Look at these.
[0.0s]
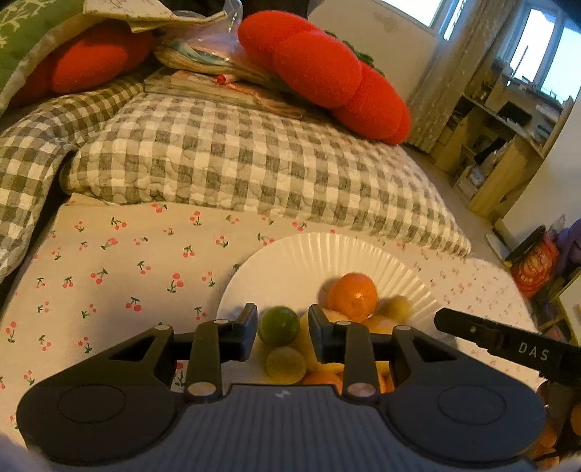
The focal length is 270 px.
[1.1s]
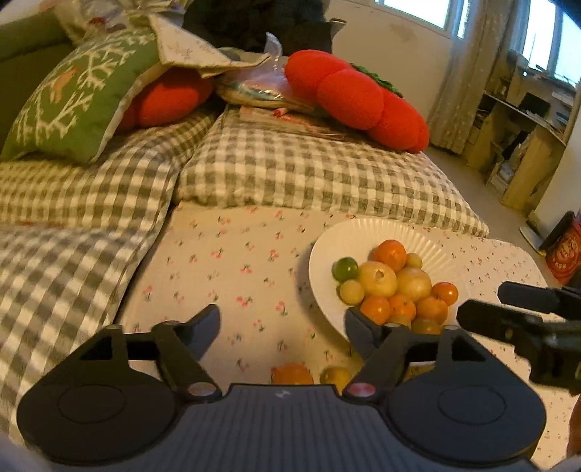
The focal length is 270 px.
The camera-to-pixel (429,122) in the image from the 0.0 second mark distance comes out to 1794 millimeters.
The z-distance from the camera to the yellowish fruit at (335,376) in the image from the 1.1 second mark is 222 millimeters.
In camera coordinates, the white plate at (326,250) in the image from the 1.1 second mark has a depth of 312 millimeters.
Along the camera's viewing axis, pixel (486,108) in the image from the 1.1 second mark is 1588 millimeters out.
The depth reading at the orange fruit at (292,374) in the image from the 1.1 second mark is 216 millimeters.
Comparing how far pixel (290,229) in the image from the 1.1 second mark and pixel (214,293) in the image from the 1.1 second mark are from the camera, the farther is pixel (290,229) in the image from the 1.1 second mark.
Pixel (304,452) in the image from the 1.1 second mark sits 41 millimeters from the camera.
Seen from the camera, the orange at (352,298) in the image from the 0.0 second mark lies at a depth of 198 millimeters.
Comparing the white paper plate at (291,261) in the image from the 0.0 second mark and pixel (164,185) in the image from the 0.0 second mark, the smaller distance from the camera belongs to the white paper plate at (291,261) in the image from the 0.0 second mark.
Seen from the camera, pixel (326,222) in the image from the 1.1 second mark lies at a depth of 393 millimeters.
